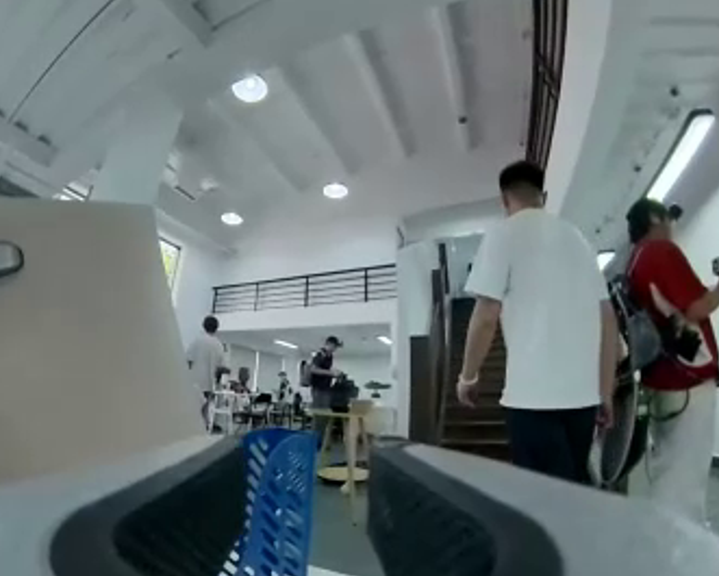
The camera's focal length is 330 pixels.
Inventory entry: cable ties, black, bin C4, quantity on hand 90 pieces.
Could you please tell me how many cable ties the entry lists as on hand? The entry lists 90 pieces on hand.
Which is closer to the camera if you compare the spot located at 55,335 and the spot at 370,281? Checking the spot located at 55,335 against the spot at 370,281, the one with less depth is the spot located at 55,335.
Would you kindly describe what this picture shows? A gripper's-eye view shows a bright white indoor space with a staircase, a railed upper level, and several people standing among tables and chairs.
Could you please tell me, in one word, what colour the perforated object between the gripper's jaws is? Blue
